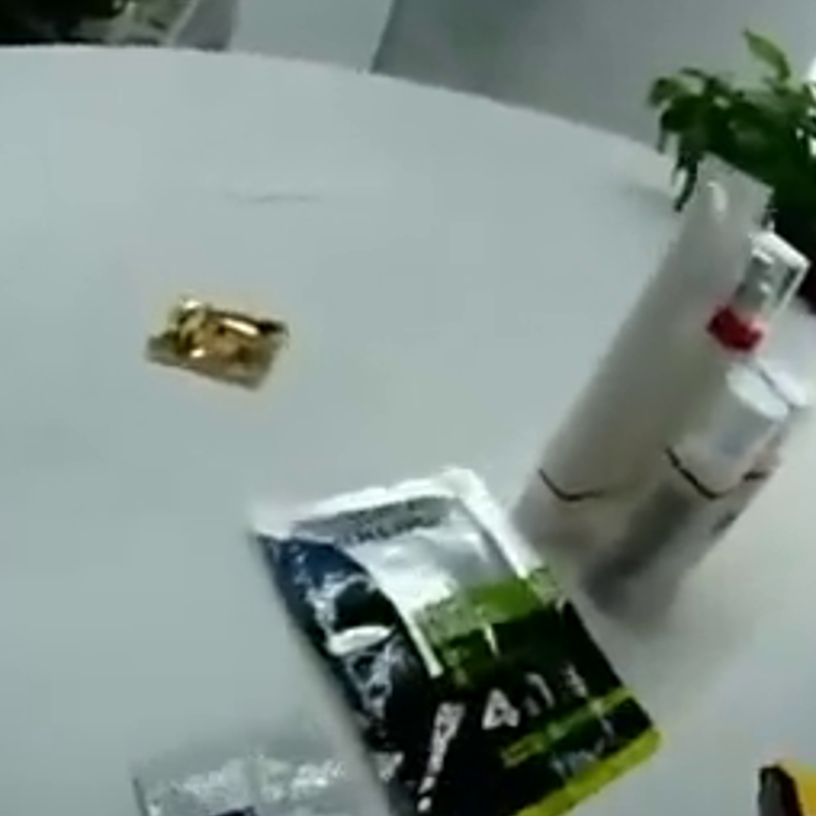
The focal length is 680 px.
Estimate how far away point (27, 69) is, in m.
0.69
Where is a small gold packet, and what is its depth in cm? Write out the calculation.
Position in the image: (220, 342)
Edge pixels: (166, 328), (275, 357)
Apparent span = √((275 - 166)² + (357 - 328)²) = 113 px
Actual span ≈ 6.1 cm
Depth = focal length × actual span / apparent span = 680 × 6.1 / 113 = 36.7 cm
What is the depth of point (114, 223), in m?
0.43
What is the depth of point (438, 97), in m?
1.07
